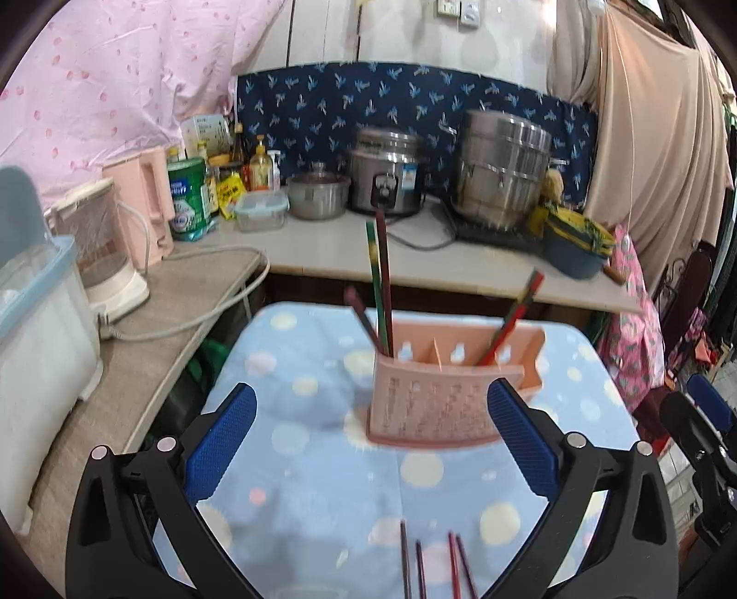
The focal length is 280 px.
Question: How far into the scene is the spot at (181, 357), counting from the camera in cm? Roughly is fine. Leave out the unit.
Answer: 30

Question: Tell me how far it is between the spot at (181, 357) and the spot at (380, 175). Measure in cm. Roughly is fine. Leave out the unit.
Answer: 65

Question: How far back from the lens is the spot at (301, 320) in cm? Roughly is fine. Leave out the unit.
Answer: 48

Question: Can you tell how far the spot at (164, 210) is from the camera in cm? Roughly is fine. Leave out the unit.
Answer: 42

Question: Estimate the camera's range to the spot at (364, 265). Measure in cm. Roughly is fine. Leave out the unit.
Answer: 58

Question: Which one is less deep in the scene, the spot at (380, 175) or the spot at (144, 275)?
Answer: spot at (144, 275)

Question: How much distance separates the camera from the spot at (557, 103) in cm? Roughly is fine. Leave out the unit.
Answer: 71

